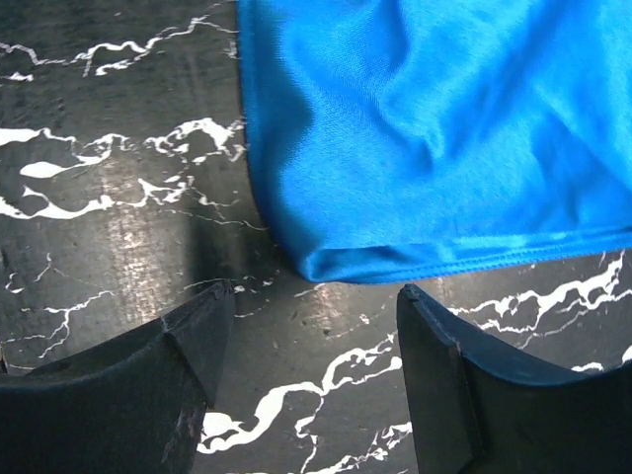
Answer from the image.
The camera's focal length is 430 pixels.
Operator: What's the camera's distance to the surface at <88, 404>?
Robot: 0.061 m
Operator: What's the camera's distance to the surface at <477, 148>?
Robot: 0.209 m
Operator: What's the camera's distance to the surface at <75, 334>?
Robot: 0.194 m
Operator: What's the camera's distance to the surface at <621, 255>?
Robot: 0.250 m
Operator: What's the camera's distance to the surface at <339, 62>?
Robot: 0.192 m
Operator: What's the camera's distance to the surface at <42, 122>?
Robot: 0.180 m
